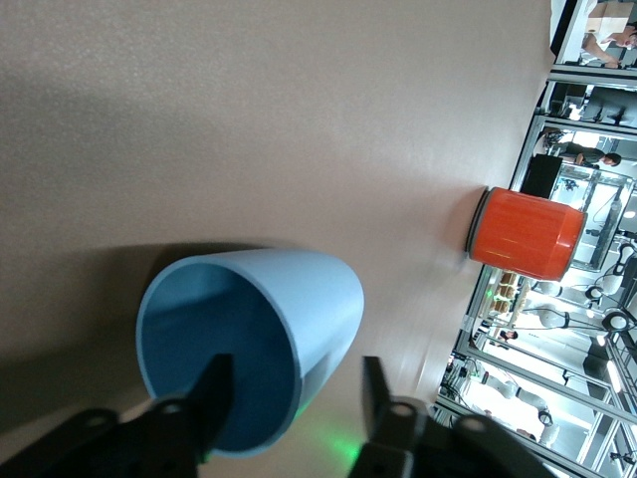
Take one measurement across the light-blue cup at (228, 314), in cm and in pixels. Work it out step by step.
Actual span ≈ 7.7 cm
Endpoints: (169, 265), (319, 390)
Apparent span = √((319 - 169)² + (390 - 265)²) = 195 px
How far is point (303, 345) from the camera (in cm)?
14.0
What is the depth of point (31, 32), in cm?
10.0
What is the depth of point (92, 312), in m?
0.14
